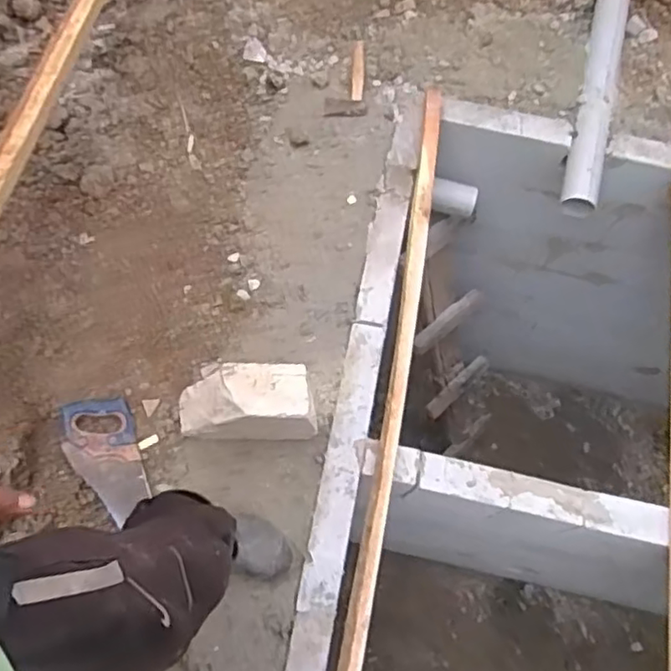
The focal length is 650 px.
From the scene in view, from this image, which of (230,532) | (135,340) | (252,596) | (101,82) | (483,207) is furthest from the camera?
(483,207)

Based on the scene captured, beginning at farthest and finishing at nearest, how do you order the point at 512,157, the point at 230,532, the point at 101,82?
the point at 512,157, the point at 101,82, the point at 230,532

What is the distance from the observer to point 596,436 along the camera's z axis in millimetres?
2728

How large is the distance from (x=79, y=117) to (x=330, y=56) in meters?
0.624

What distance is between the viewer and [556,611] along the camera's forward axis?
8.114 ft

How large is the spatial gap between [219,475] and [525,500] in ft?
1.971

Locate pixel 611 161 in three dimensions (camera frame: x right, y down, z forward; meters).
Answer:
(0.667, -0.420, 1.564)

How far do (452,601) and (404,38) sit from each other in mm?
1946

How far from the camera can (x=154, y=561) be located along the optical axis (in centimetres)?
63.6

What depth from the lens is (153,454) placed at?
4.170 feet

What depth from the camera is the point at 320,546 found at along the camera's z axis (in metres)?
1.213

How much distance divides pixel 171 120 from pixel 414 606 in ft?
5.847

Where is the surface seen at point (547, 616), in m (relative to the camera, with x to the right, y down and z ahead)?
(0.806, 1.067, 2.456)

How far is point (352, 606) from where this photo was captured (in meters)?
1.120

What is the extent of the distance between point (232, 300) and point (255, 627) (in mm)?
649

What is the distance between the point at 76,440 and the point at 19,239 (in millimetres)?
424

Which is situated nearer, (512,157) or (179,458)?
(179,458)

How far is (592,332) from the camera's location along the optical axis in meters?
2.265

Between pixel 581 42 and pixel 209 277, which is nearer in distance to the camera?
pixel 209 277

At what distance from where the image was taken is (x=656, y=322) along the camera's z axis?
2138 mm

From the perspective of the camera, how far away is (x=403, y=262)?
1421mm

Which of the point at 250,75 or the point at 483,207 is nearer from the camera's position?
the point at 250,75

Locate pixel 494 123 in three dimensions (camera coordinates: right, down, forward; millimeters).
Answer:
(392, -521, 1588)
